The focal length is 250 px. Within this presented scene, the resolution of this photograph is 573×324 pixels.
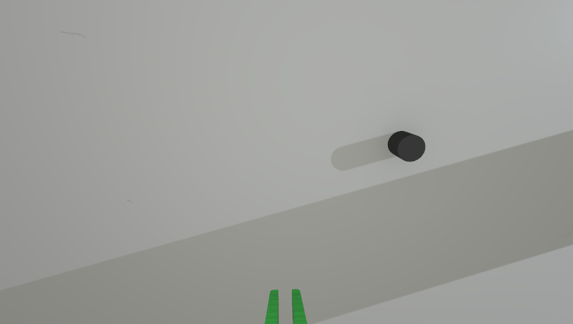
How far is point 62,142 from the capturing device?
0.542 ft

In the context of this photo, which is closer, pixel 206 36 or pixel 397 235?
pixel 206 36

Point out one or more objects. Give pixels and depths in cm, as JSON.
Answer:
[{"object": "cap", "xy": [406, 146], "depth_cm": 14.7}]

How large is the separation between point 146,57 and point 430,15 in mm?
166

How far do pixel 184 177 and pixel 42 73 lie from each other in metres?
0.105

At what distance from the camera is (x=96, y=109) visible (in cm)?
15.9

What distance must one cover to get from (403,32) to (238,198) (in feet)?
0.478

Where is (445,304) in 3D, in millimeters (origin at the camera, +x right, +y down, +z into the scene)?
(125, 111, 197)

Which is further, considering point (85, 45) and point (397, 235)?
point (397, 235)

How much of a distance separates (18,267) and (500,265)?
36.4 centimetres

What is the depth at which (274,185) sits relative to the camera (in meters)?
0.171

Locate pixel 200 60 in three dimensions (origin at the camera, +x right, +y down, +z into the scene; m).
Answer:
(-0.052, -0.061, 0.150)

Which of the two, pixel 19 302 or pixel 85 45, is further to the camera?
pixel 19 302

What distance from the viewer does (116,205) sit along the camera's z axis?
177mm

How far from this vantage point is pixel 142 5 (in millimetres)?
143

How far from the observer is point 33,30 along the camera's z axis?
0.482 ft

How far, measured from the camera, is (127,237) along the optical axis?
7.24 inches

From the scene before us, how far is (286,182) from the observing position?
171mm
